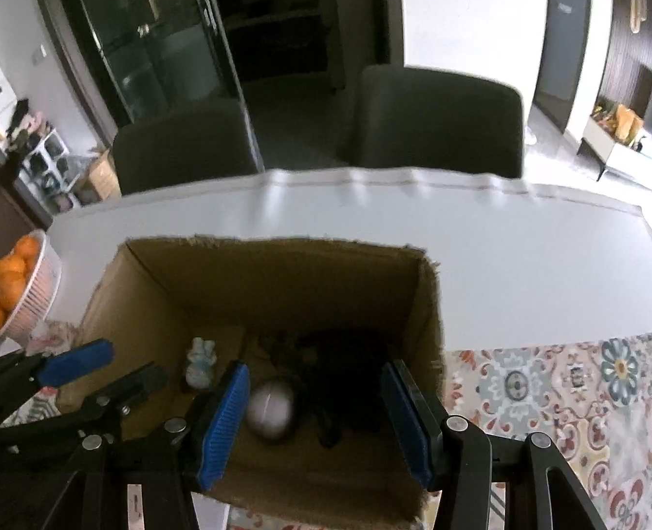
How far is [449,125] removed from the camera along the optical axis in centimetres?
53.7

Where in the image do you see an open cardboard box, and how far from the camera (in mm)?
(291, 289), 220 mm

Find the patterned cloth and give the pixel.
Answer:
[578,392]

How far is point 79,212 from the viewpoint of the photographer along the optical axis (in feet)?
1.771

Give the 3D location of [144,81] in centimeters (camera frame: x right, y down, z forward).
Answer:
(-90.0, -96.2, 111.3)

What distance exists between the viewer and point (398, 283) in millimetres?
191

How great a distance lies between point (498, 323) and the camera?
0.289 meters

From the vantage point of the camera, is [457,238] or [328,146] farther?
[328,146]

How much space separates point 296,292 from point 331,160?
1530 millimetres

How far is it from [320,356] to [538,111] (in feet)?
11.227

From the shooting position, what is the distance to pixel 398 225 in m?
0.389

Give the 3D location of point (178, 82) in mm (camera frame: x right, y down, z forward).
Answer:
(-707, -917, 1149)

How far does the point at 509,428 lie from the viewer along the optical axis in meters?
0.221

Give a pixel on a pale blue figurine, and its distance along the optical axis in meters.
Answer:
(202,363), 0.272 meters

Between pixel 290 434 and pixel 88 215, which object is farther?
pixel 88 215

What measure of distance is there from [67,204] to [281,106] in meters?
1.735

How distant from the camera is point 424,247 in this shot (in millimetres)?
361

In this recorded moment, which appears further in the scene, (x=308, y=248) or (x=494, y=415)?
(x=494, y=415)

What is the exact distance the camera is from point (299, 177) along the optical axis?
0.469m

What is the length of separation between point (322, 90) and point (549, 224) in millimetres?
2449
